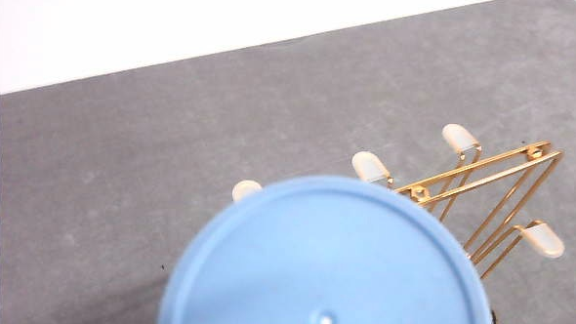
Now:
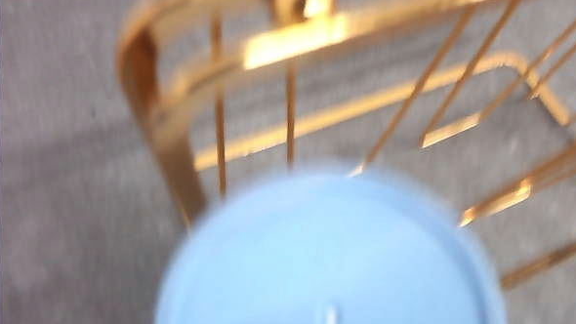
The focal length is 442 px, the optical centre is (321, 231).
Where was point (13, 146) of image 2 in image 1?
[116, 290]
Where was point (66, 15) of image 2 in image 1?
[148, 212]
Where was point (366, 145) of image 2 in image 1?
hidden
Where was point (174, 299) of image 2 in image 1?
moved
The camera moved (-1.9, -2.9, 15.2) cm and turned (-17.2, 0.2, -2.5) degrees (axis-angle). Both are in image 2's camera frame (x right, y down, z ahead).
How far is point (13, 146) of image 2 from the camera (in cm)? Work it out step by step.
In image 1: (116, 290)
Lens distortion: small
Corrected for the turn = (116, 290) rotated by (17.2, -0.2, 2.5) degrees = (113, 147)
Parallax in x = 113 − 13 = 100 px
Pixels from centre = 113 − 321 = -208 px
Depth = (focal length × move right − pixels from centre × move ahead) / parallax = (442 × (-1.9) − (-208) × 15.2) / 100 = (-839.8 − (-3161.6)) / 100 = 2321.8 / 100 = 23.2 cm
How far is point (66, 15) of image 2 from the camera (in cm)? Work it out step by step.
In image 1: (148, 212)
Lens distortion: small
Corrected for the turn = (148, 212) rotated by (17.2, -0.2, 2.5) degrees = (139, 65)
Parallax in x = 139 − 66 = 73 px
Pixels from centre = 139 − 321 = -182 px
Depth = (focal length × move right − pixels from centre × move ahead) / parallax = (442 × (-1.9) − (-182) × 15.2) / 73 = (-839.8 − (-2766.4)) / 73 = 1926.6 / 73 = 26.4 cm
